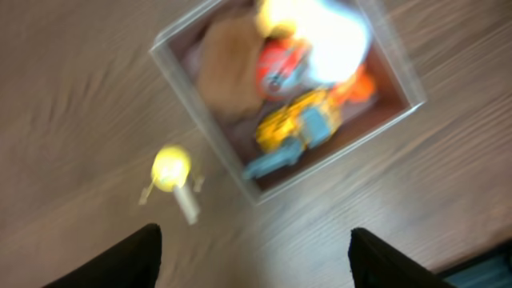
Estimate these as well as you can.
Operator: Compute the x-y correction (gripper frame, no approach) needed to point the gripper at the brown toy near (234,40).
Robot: 2.3 cm to the left, then 5.2 cm up
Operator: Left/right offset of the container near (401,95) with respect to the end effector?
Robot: 15.3 cm to the right
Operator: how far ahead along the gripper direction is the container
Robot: 19.9 cm
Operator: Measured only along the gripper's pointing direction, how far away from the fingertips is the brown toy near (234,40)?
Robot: 20.3 cm
